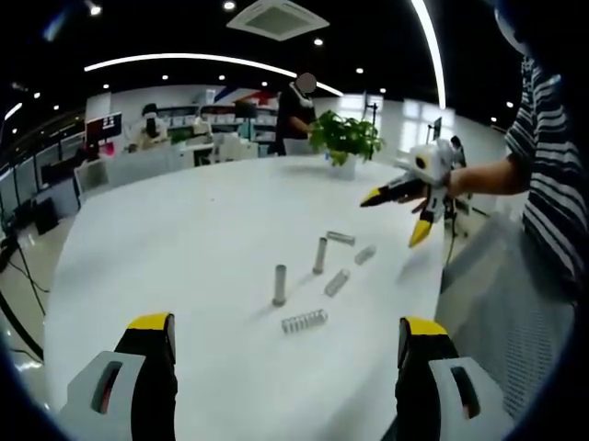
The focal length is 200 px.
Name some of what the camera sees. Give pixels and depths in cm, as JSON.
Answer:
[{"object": "potted plant", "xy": [346, 140], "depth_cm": 81.5}]

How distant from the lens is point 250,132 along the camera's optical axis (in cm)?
356.9

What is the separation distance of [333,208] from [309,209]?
0.239 feet

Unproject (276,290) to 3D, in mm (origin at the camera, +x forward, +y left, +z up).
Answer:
(223, 19, -75)

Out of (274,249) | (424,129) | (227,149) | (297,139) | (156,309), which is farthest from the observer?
(424,129)

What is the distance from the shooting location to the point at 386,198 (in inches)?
13.87

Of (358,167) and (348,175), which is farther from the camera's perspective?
(358,167)

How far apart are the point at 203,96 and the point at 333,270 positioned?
5.11m

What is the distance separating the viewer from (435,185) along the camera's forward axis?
0.27 m

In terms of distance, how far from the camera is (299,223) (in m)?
0.44

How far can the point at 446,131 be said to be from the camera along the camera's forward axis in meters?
2.89

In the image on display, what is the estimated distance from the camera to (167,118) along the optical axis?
326.2 centimetres

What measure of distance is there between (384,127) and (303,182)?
174.14 inches

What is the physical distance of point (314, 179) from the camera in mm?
828

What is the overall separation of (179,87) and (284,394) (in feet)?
17.25

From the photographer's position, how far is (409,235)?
1.372ft

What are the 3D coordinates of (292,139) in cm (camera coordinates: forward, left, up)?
(144.5, 0.0, 70.4)

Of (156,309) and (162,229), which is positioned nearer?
(156,309)
